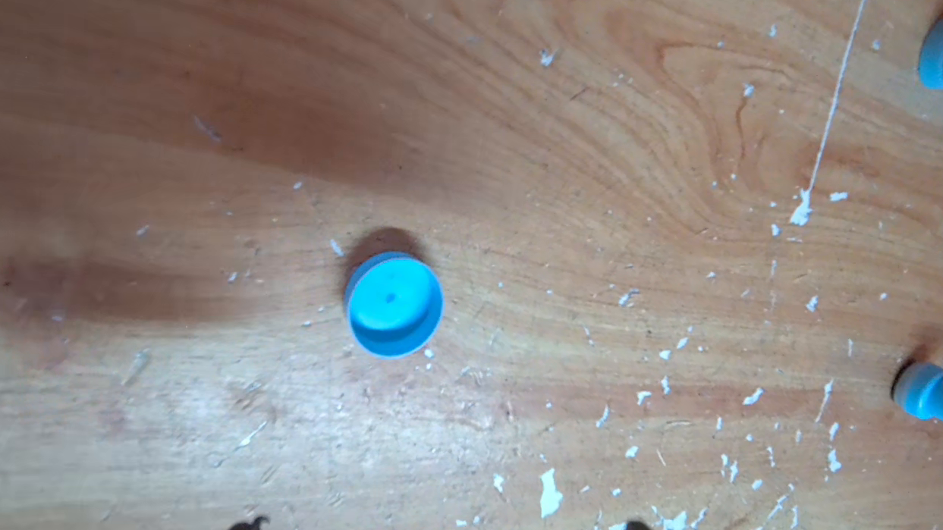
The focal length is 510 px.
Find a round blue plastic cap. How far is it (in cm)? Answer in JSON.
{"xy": [394, 305], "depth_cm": 13.9}
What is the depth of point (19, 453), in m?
0.12
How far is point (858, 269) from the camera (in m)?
0.22
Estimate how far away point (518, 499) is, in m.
0.18
